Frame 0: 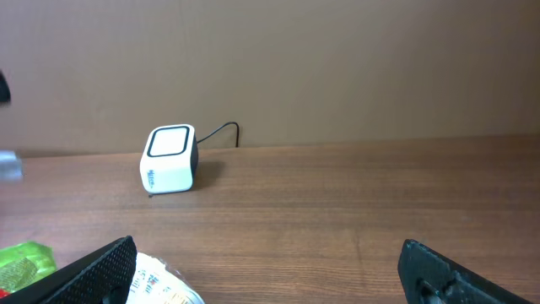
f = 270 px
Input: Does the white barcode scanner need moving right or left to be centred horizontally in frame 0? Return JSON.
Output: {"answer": "right"}
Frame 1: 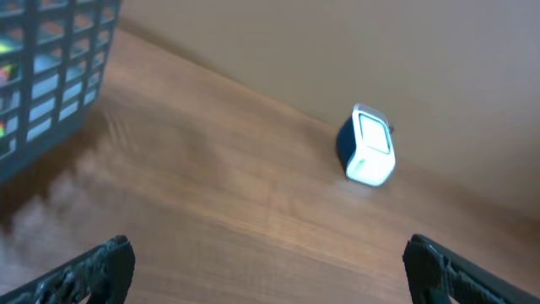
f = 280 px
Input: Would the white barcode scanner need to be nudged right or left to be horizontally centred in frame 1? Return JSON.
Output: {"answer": "left"}
